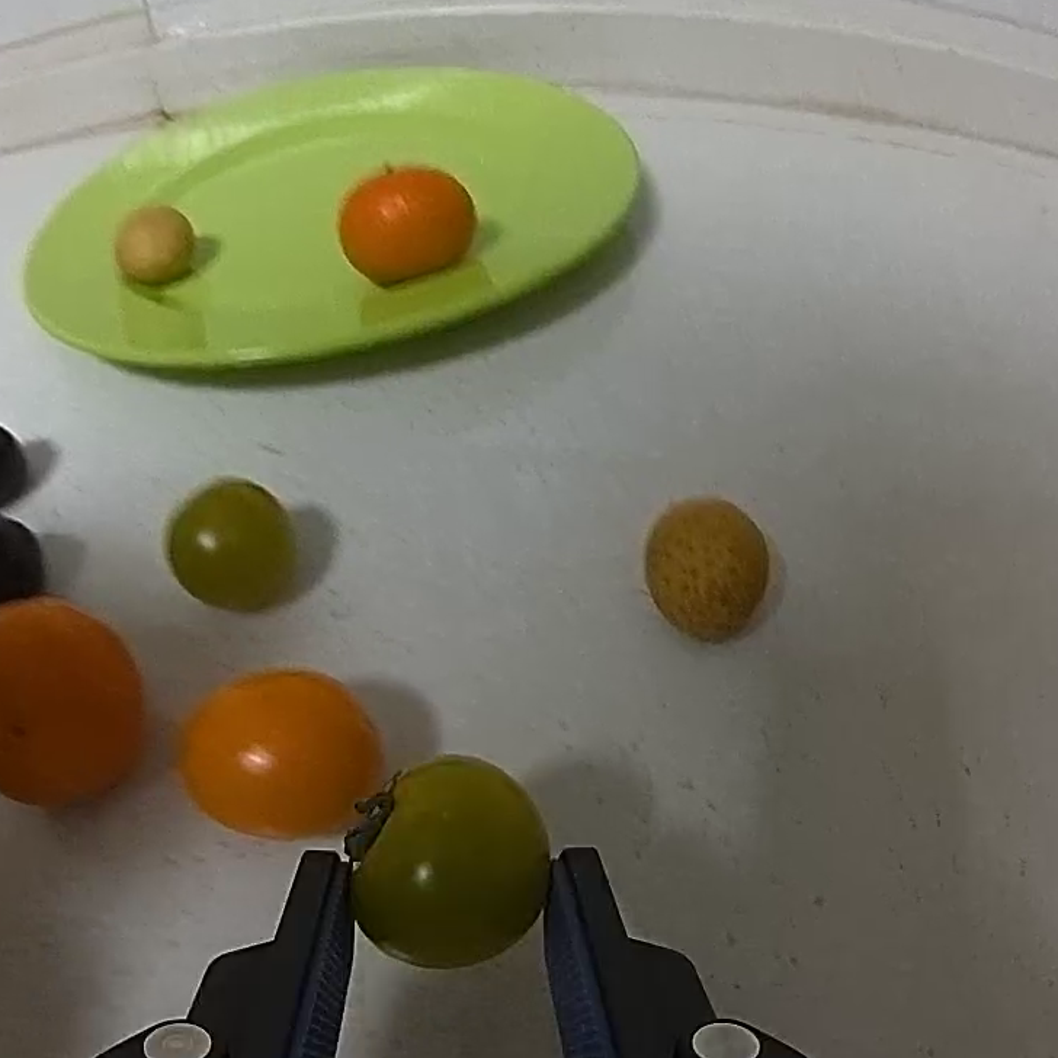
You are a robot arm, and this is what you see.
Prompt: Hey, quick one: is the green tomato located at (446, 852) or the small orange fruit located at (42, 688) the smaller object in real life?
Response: the green tomato

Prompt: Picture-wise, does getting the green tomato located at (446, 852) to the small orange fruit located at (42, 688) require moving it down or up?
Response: up

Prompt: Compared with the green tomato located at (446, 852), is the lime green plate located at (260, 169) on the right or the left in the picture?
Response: left

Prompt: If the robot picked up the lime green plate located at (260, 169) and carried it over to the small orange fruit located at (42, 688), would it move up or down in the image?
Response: down

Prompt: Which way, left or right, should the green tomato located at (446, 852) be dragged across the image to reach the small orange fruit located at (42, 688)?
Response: left

